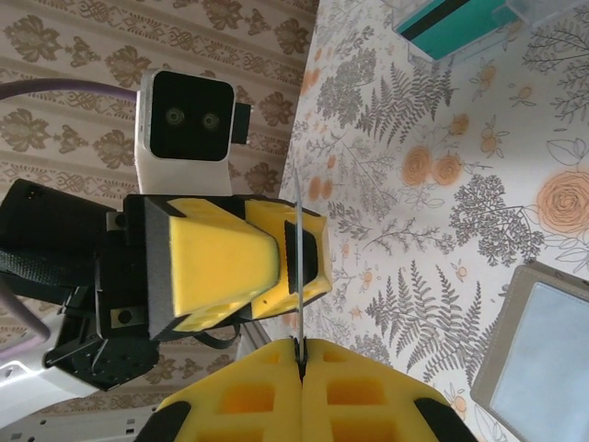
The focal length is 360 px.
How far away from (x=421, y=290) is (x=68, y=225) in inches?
10.96

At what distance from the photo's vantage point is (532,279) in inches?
9.01

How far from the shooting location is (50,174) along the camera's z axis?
59.0cm

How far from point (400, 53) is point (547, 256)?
27.3cm

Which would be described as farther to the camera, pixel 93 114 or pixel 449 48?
pixel 93 114

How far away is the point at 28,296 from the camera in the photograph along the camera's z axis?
0.227 metres

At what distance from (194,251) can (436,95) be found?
30.5cm

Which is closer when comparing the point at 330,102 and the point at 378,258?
the point at 378,258

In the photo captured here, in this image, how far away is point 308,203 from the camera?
0.561 meters

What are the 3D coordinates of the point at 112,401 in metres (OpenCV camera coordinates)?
(-0.355, 0.348, 0.684)

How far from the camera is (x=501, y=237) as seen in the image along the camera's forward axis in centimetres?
26.0

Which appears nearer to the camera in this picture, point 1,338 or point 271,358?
point 271,358

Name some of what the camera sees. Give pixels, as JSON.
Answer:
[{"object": "clear tray", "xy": [538, 8]}, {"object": "card", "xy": [299, 277]}]

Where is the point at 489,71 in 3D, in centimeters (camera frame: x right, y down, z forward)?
(15.6, -12.1, 28.9)

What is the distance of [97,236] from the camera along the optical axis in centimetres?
21.8

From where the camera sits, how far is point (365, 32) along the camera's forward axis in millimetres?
475

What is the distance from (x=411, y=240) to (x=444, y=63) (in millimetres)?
171

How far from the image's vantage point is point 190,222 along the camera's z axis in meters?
0.122
